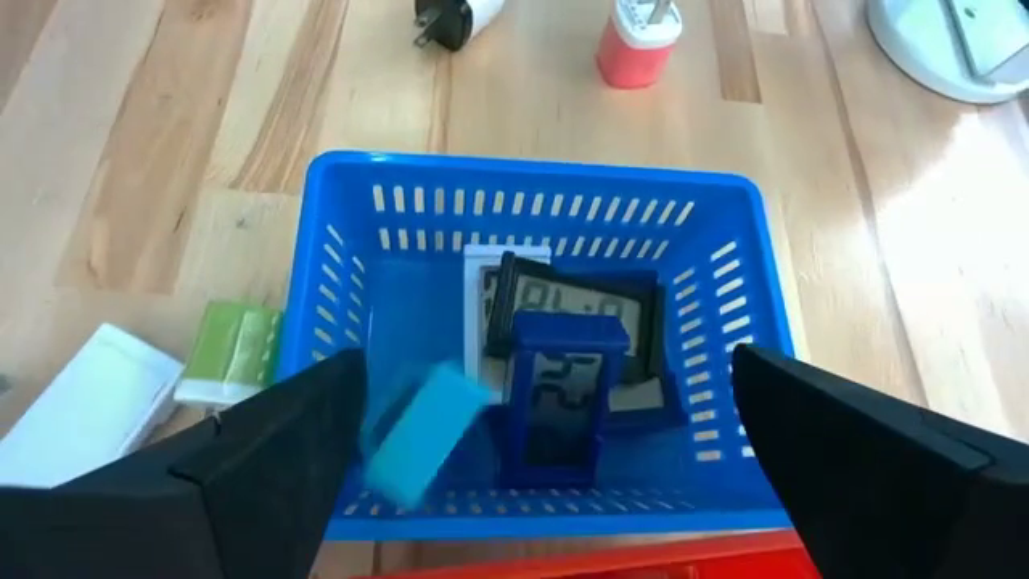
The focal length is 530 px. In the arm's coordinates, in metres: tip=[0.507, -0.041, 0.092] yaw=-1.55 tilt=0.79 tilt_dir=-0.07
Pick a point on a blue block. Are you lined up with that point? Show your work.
Blue block: pixel (561, 394)
Where the gripper would land if lowered straight down: (526, 426)
Error right in the picture ~ 0.011 m
Error up in the picture ~ 0.009 m
Picture right, in the arm's axes = (cos(yaw), sin(yaw)) = (cos(-1.55), sin(-1.55)) = (0.021, -1.000)
Picture up, in the arm's axes = (-sin(yaw), cos(yaw)) = (1.000, 0.021)
Move = error right * picture right + error up * picture up = 0.011 * (0.021, -1.000) + 0.009 * (1.000, 0.021) = (0.009, -0.011) m
Goal = tip + move = (0.507, -0.041) + (0.009, -0.011) = (0.516, -0.052) m
Length of the move = sqrt(0.009**2 + (-0.011)**2) = 0.014 m
Lined up (within 0.02 m)? 0.014 < 0.02, so yes
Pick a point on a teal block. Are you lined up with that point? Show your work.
Teal block: pixel (420, 427)
Where the gripper would land if lowered straight down: (526, 426)
Error right in the picture ~ -0.032 m
Error up in the picture ~ -0.003 m
Picture right, in the arm's axes = (cos(yaw), sin(yaw)) = (cos(-1.55), sin(-1.55)) = (0.021, -1.000)
Picture up, in the arm's axes = (-sin(yaw), cos(yaw)) = (1.000, 0.021)
Move = error right * picture right + error up * picture up = -0.032 * (0.021, -1.000) + (-0.003) * (1.000, 0.021) = (-0.004, 0.032) m
Goal = tip + move = (0.507, -0.041) + (-0.004, 0.032) = (0.503, -0.009) m
Length of the move = sqrt((-0.004)**2 + 0.032**2) = 0.032 m
Lined up (within 0.02 m)? 0.032 >= 0.02, so no
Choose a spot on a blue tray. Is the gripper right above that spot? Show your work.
Blue tray: pixel (531, 169)
Where the gripper would land if lowered straight down: (526, 426)
Error right in the picture ~ 0.000 m
Error up in the picture ~ 0.079 m
Picture right, in the arm's axes = (cos(yaw), sin(yaw)) = (cos(-1.55), sin(-1.55)) = (0.021, -1.000)
Picture up, in the arm's axes = (-sin(yaw), cos(yaw)) = (1.000, 0.021)
Move = error right * picture right + error up * picture up = 0.000 * (0.021, -1.000) + 0.079 * (1.000, 0.021) = (0.079, 0.002) m
Goal = tip + move = (0.507, -0.041) + (0.079, 0.002) = (0.586, -0.039) m
Length of the move = sqrt(0.079**2 + 0.002**2) = 0.079 m
Lined up (within 0.02 m)? 0.079 >= 0.02, so no
